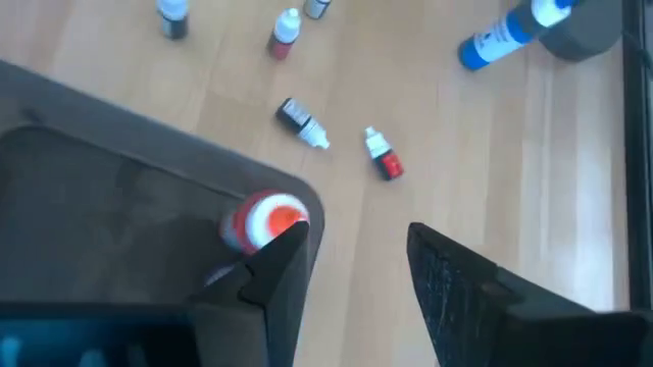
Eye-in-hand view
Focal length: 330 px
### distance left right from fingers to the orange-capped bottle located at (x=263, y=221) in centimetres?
3.9 centimeters left, roughly.

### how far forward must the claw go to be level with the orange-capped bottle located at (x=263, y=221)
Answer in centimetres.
About 4.0 centimeters along the axis.

